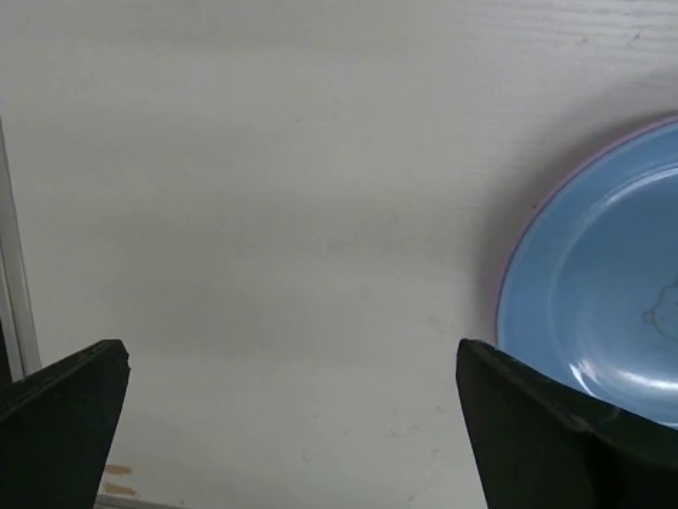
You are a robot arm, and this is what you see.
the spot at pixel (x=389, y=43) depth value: 28 cm.
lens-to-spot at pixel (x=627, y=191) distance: 28 cm.
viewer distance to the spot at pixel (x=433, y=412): 34 cm.
